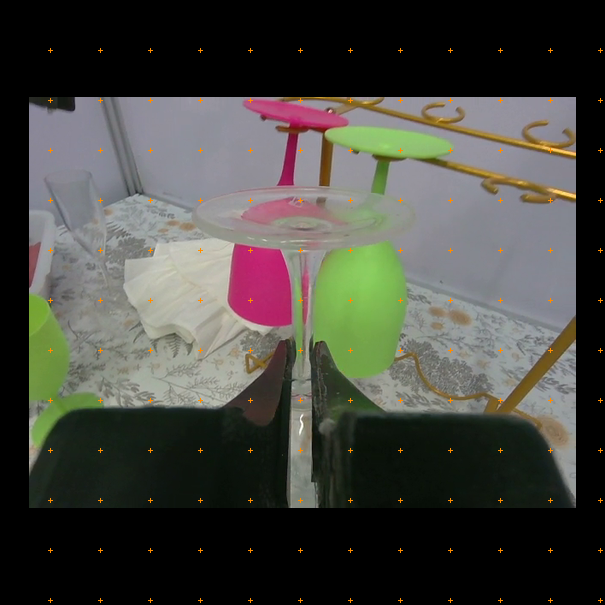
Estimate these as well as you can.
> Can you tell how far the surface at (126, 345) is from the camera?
19.5 inches
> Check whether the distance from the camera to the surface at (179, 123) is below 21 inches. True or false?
False
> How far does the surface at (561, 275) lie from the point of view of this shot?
22.6 inches
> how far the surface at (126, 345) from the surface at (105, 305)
4.3 inches
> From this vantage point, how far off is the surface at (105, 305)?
21.8 inches
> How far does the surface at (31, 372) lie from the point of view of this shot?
11.7 inches
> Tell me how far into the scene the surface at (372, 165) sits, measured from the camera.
23.8 inches
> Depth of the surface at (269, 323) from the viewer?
11.7 inches
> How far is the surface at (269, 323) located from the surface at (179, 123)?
25.6 inches
